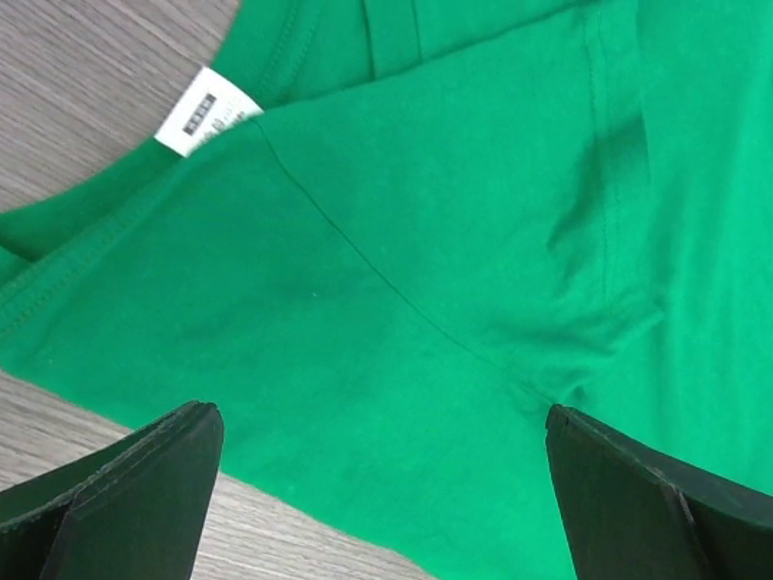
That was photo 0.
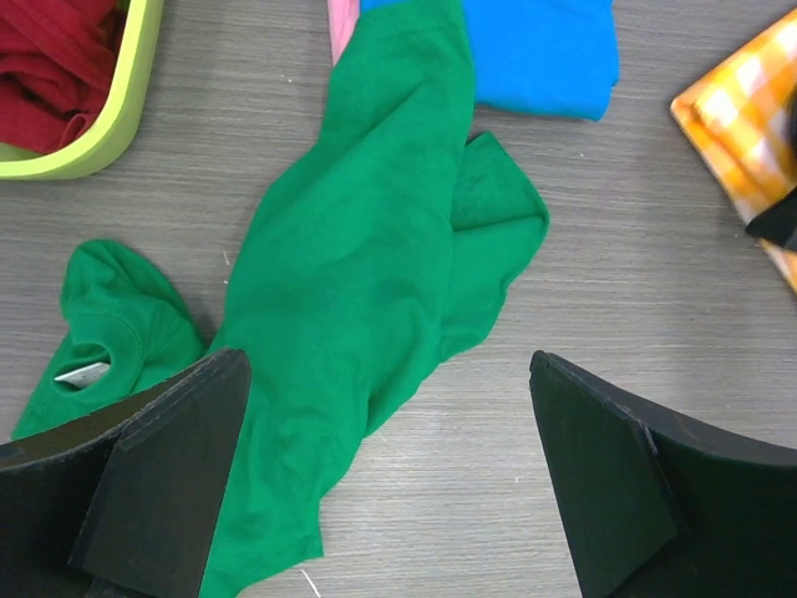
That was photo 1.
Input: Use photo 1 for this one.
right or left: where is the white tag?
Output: left
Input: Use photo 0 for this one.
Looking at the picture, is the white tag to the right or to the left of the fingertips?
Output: left
